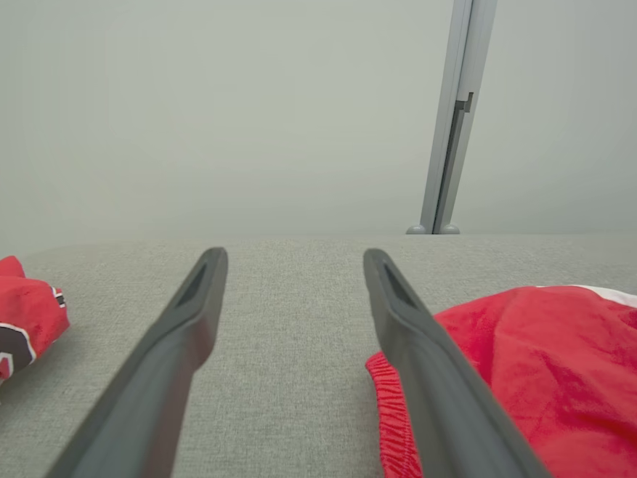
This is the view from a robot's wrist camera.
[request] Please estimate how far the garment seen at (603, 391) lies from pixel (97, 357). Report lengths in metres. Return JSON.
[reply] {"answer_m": 0.33}
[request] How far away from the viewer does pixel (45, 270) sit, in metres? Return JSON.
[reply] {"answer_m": 0.38}
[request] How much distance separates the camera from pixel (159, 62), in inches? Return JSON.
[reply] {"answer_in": 23}
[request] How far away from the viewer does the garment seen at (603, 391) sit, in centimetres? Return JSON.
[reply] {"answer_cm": 20}
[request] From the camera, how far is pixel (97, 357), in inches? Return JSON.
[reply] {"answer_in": 10}
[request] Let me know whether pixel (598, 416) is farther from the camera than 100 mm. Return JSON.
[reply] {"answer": true}
